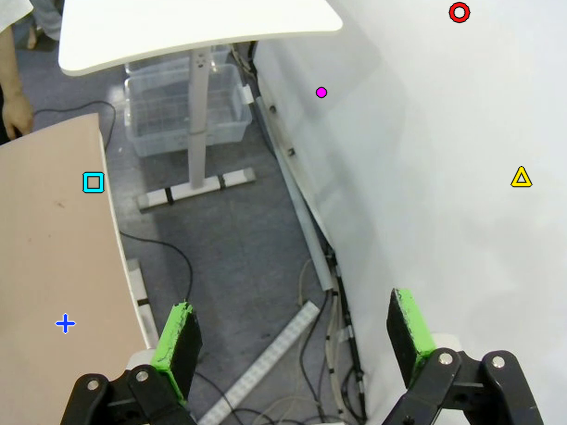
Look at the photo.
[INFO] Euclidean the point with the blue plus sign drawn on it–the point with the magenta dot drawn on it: 107 cm
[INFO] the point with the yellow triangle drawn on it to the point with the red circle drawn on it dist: 36 cm
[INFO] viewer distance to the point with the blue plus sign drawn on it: 34 cm
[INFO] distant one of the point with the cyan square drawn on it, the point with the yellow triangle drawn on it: the point with the yellow triangle drawn on it
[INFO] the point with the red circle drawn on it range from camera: 55 cm
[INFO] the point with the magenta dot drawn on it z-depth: 115 cm
